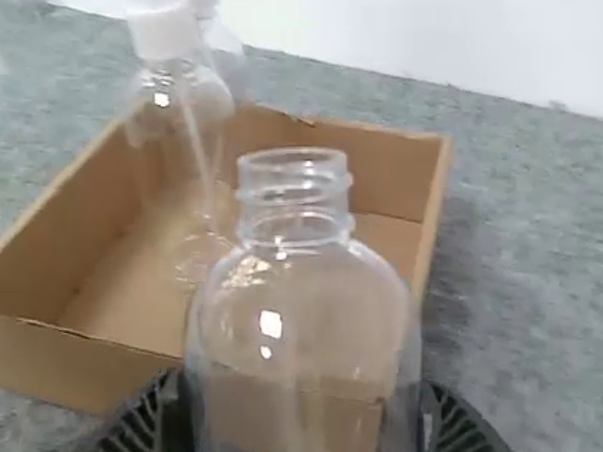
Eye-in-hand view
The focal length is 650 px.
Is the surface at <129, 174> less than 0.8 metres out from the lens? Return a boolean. true
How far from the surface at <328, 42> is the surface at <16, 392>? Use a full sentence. The straight-line distance between the surface at <16, 392> and the surface at <328, 42> is 0.378 metres.
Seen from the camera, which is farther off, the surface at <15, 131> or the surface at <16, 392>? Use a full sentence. Of the surface at <15, 131> and the surface at <16, 392>, the one with the larger depth is the surface at <15, 131>.
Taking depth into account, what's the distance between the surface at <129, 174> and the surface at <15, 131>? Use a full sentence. The distance separating the surface at <129, 174> and the surface at <15, 131> is roughly 0.140 metres.
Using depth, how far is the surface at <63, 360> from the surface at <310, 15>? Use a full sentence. The actual distance between the surface at <63, 360> and the surface at <310, 15> is close to 0.377 metres.
